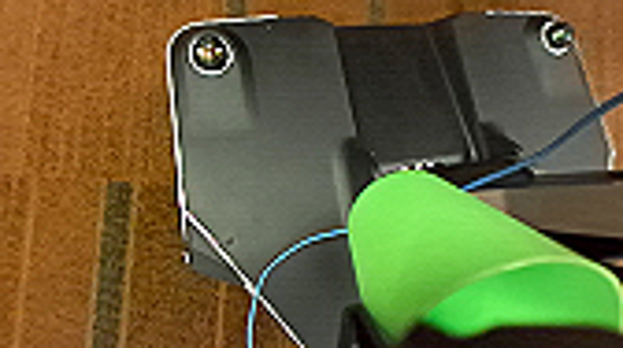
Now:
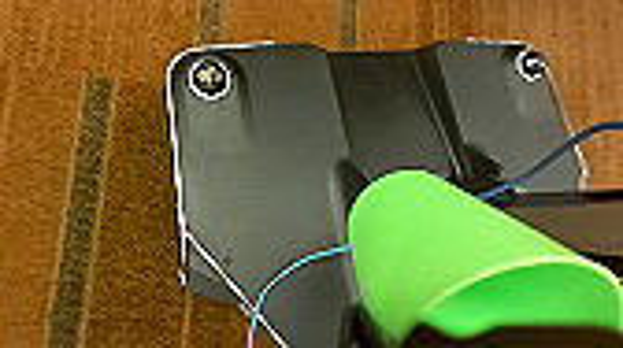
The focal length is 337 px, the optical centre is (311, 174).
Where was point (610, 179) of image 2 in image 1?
out of view
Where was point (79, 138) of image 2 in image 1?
[101, 249]
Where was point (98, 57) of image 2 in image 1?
[117, 161]
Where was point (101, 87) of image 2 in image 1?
[121, 192]
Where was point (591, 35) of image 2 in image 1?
out of view
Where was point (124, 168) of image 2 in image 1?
[146, 276]
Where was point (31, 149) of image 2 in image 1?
[55, 264]
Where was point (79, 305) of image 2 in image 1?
out of view
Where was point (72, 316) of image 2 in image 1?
out of view
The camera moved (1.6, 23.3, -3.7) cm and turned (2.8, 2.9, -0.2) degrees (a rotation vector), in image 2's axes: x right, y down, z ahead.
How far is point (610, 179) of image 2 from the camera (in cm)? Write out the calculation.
In image 1: out of view, so can't triangulate
Depth: about 99.0 cm
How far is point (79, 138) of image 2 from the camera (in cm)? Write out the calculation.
In image 1: (101, 249)
Lens distortion: small
Without the rotation = (101, 249) rotated by (-2.8, -2.9, 0.2) degrees = (73, 269)
Parallax in y = 269 - 138 = 131 px
Pixels from centre = 269 - 174 = 95 px
Depth = (focal length * move down - pixels from centre * move ahead) / parallax = (337 * 23.3 - 95 * (-3.7)) / 131 = (7852.1 - (-351.5)) / 131 = 8203.6 / 131 = 62.6 cm
